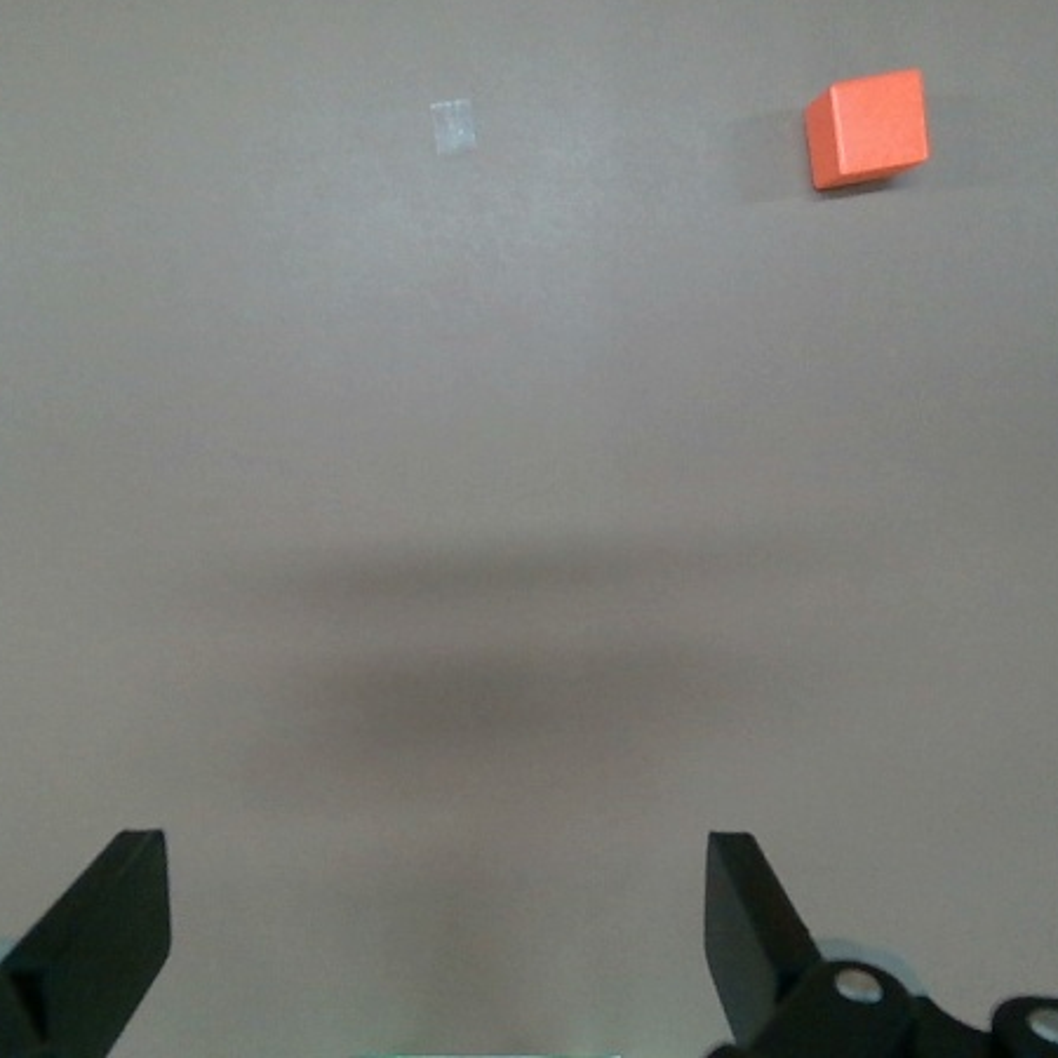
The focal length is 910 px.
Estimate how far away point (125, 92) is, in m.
0.543
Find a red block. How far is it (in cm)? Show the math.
Location: (864, 128)
Opposite edges: (858, 78), (877, 177)
Size in the image = sqrt((877 - 858)^2 + (177 - 78)^2) = 101 px
True size ≈ 5.3 cm
Distance = focal length * true size / size in the image = 910 * 5.3 / 101 = 47.8 cm
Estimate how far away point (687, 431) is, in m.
0.570
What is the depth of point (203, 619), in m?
0.597
